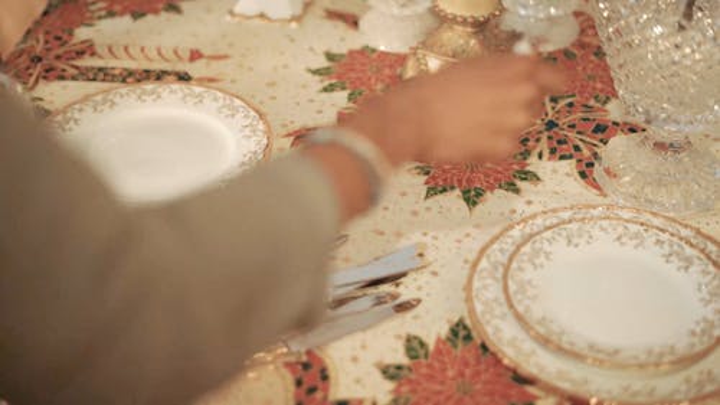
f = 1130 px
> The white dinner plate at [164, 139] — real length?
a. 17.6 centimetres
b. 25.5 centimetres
b
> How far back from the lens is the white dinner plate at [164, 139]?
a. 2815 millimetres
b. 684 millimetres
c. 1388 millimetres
c
